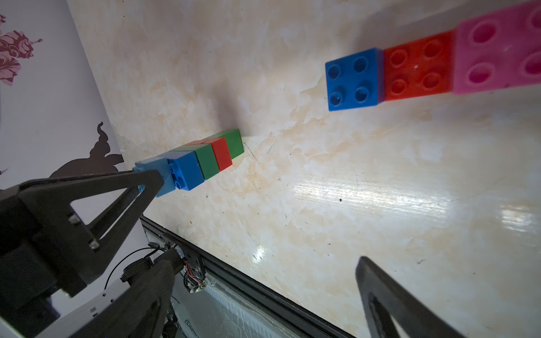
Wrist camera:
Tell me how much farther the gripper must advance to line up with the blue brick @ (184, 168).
About 0.099 metres along the axis.
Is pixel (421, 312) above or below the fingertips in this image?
Pixel (421, 312) appears below the fingertips in the image.
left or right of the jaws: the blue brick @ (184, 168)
Left, that's it.
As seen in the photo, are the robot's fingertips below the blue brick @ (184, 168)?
Yes.
